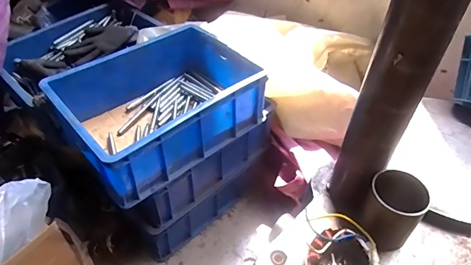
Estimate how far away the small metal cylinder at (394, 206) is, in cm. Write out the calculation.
Opposite edges: (422, 183), (378, 250)
Actual size: about 10.3 cm
Apparent size = sqrt((422 - 378)^2 + (250 - 183)^2) = 80 px
Focal length: about 360 px
Distance from the camera = focal length * actual size / apparent size = 360 * 10.3 / 80 = 46.4 cm
